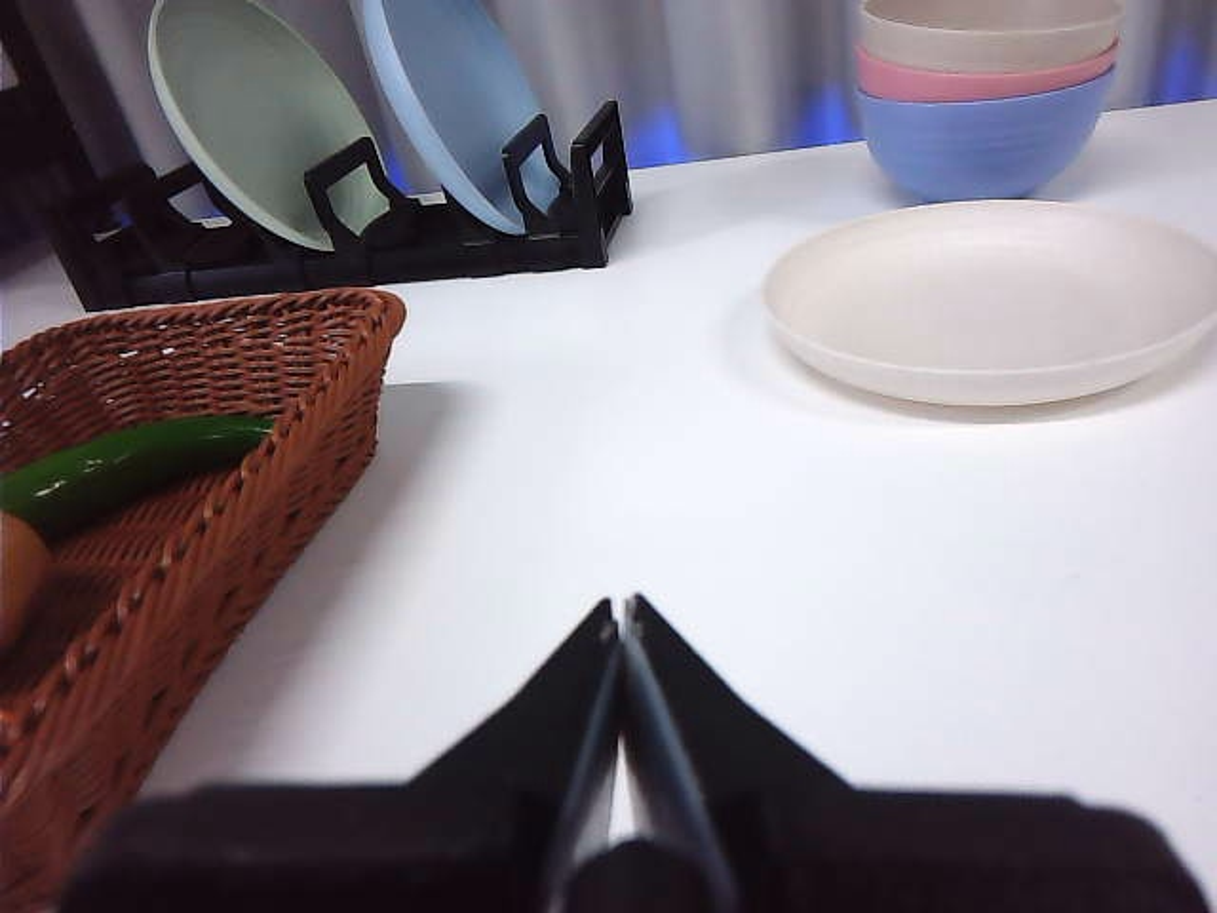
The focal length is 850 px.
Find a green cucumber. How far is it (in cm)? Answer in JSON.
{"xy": [124, 472], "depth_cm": 35.3}
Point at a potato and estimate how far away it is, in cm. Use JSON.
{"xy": [14, 579], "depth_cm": 27.3}
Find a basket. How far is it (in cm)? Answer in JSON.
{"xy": [248, 495], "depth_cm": 27.0}
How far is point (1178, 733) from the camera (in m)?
0.221
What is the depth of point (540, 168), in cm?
62.3
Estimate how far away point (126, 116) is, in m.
0.784
